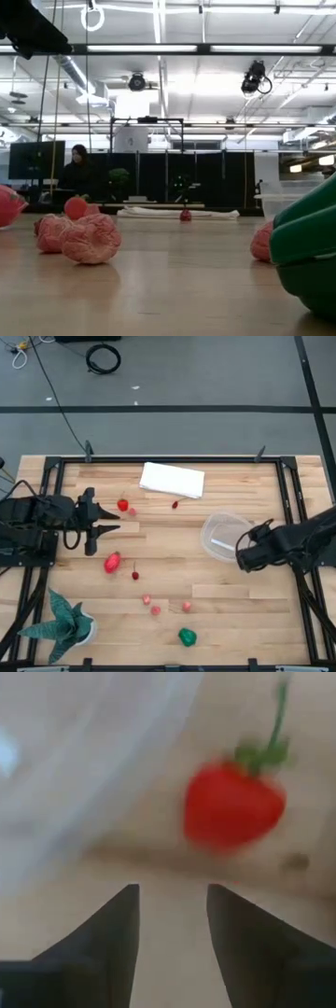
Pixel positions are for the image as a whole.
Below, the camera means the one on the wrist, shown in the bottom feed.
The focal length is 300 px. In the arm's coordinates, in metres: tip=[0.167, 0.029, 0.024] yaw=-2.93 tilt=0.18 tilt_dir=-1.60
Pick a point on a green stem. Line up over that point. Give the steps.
Green stem: at (277, 726)
Spot straight below the gripper: (166, 863)
Error right in the picture ≈ 0.051 m
Error up in the picture ≈ 0.065 m
Picture right, in the arm's axes = (cos(yaw), sin(yaw)) = (cos(-2.93), sin(-2.93)) = (-0.978, -0.210)
Picture up, in the arm's axes = (-sin(yaw), cos(yaw)) = (0.210, -0.978)
Move = error right * picture right + error up * picture up = 0.051 * (-0.978, -0.210) + 0.065 * (0.210, -0.978) = (-0.036, -0.074) m
New position = tip + move = (0.167, 0.029) + (-0.036, -0.074) = (0.131, -0.045) m
Distance to move = sqrt((-0.036)^2 + (-0.074)^2) = 0.082 m
Already lined up (within 0.02 m)? 0.082 >= 0.02, so no
